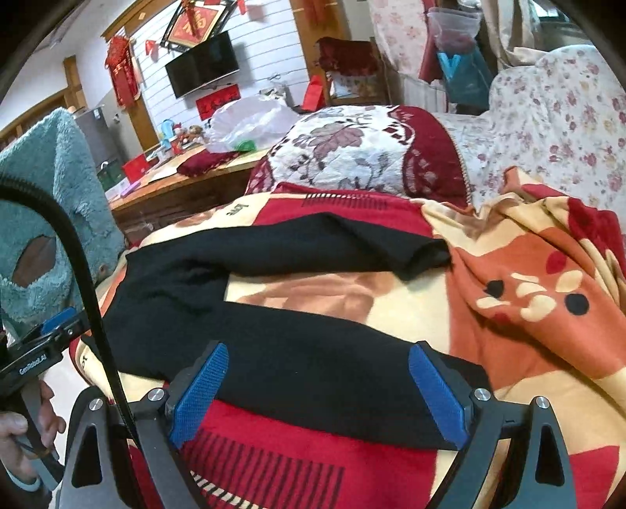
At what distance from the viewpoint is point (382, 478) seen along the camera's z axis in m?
0.146

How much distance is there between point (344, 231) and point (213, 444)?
0.299 meters

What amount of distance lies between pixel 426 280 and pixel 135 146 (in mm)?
3199

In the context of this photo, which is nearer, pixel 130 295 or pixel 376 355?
pixel 376 355

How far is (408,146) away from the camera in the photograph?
43.3cm

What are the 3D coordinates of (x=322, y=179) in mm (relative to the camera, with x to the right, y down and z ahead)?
(16, -210, 493)

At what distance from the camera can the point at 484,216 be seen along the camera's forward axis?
0.356m

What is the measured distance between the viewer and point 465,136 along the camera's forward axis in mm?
451

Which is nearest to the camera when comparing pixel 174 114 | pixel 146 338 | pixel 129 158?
pixel 146 338

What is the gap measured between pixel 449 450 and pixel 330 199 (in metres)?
0.436

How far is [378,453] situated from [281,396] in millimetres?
103

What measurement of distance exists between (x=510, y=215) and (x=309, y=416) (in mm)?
375

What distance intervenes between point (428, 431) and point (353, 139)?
54.6cm

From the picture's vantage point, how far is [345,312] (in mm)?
263

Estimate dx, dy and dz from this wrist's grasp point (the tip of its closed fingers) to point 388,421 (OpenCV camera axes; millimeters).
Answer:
(62, 87, 45)

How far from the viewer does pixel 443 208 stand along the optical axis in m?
0.371

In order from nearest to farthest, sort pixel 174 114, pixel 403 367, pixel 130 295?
pixel 403 367
pixel 130 295
pixel 174 114

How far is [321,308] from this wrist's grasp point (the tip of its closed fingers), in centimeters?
14.3

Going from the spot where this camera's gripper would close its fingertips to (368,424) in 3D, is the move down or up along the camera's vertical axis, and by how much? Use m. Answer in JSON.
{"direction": "down", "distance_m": 0.089}

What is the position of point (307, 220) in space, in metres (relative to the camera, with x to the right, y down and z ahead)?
(-0.010, -0.086, 0.356)

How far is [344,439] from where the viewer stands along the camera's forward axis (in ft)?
0.573

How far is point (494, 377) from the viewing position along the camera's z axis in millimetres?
177

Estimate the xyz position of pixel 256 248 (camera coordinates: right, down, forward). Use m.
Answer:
(-0.079, -0.040, 0.324)

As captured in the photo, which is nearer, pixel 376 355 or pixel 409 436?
pixel 409 436

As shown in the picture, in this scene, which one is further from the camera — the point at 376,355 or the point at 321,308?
the point at 321,308

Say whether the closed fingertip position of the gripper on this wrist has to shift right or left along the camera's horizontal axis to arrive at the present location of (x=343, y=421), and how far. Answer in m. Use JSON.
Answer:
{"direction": "right", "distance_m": 0.024}

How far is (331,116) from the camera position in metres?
0.589
